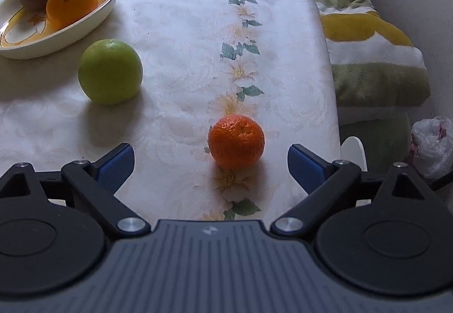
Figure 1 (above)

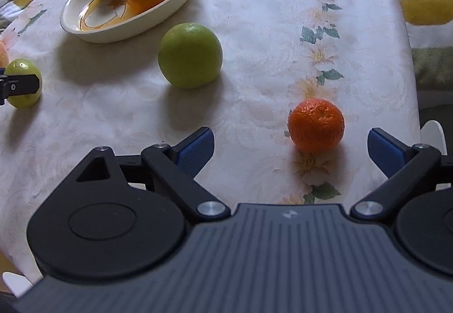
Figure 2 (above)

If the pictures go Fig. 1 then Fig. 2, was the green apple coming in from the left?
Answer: yes
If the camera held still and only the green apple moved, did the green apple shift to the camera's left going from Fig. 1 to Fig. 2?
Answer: no
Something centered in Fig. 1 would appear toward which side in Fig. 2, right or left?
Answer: right
